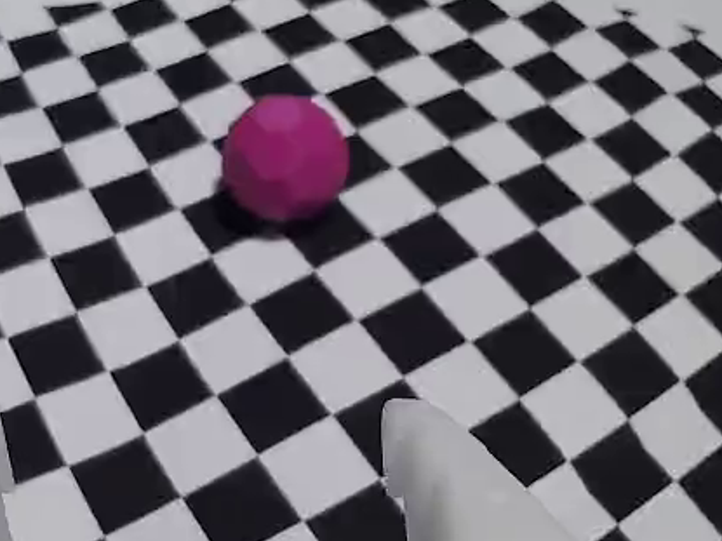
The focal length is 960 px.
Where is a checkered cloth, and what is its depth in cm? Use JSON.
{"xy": [113, 327], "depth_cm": 24.0}
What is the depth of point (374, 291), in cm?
24.6
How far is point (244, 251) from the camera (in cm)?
25.7
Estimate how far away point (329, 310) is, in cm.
24.2
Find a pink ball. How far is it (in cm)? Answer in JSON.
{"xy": [286, 159], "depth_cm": 24.0}
